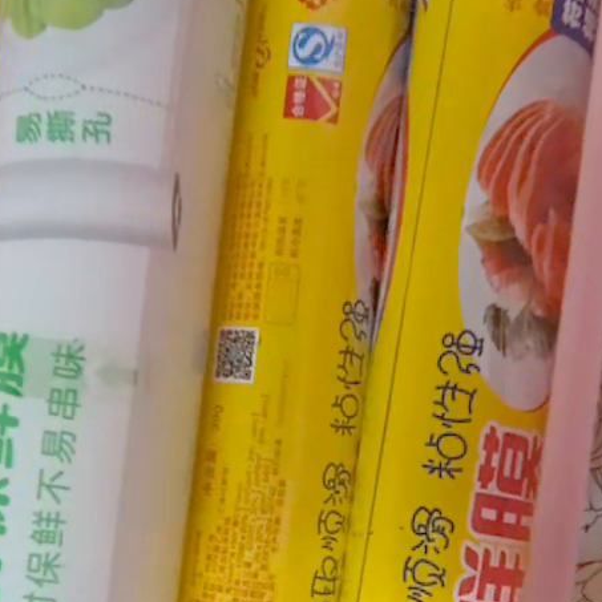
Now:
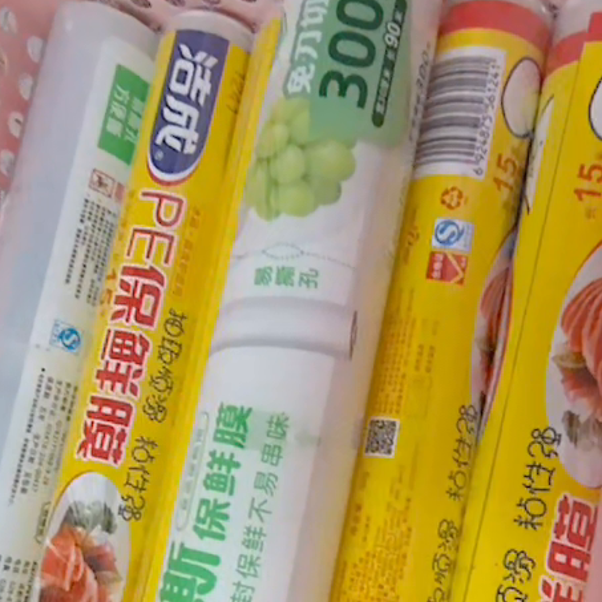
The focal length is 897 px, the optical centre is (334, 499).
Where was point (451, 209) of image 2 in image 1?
[313, 9]
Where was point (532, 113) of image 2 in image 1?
out of view
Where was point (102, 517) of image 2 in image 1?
out of view
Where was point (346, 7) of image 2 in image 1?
out of view
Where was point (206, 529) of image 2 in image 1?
out of view
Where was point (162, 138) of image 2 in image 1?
out of view
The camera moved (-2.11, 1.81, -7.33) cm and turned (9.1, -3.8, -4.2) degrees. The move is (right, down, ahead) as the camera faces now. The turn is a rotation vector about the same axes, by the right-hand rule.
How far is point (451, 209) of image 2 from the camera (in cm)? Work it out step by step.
In image 1: (313, 9)
Lens distortion: small, but non-square pixels can throw off triangulation
Depth ≈ 27.1 cm
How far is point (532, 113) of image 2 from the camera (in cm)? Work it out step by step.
In image 1: out of view, so can't triangulate
Depth ≈ 28.0 cm
